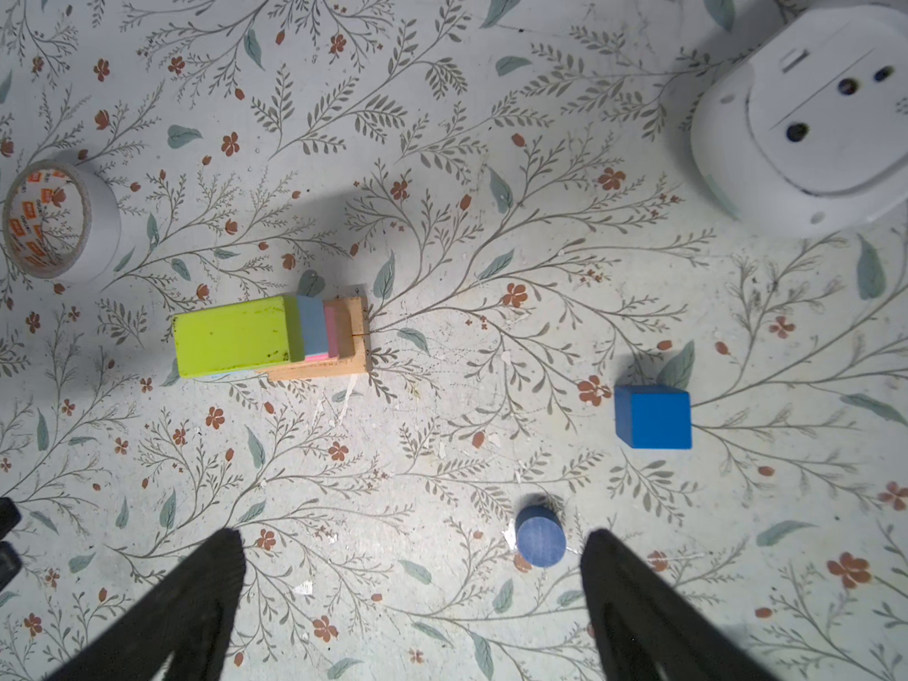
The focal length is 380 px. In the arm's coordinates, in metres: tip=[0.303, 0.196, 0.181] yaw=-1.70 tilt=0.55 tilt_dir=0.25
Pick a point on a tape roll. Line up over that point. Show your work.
Tape roll: pixel (59, 227)
Spot straight below the gripper: (466, 421)
Gap right in the image ≈ -0.351 m
Gap up in the image ≈ 0.147 m
Image right, in the arm's axes = (cos(yaw), sin(yaw)) = (cos(-1.70), sin(-1.70)) = (-0.129, -0.992)
Image up, in the arm's axes = (-sin(yaw), cos(yaw)) = (0.992, -0.129)
Move = gap right × image right + gap up × image up = -0.351 × (-0.129, -0.992) + 0.147 × (0.992, -0.129) = (0.191, 0.329) m
Target = tip + move = (0.303, 0.196) + (0.191, 0.329) = (0.494, 0.525) m
Distance to move = √(0.191² + 0.329²) = 0.380 m
Already lined up (within 0.02 m)? 0.380 ≥ 0.02, so no
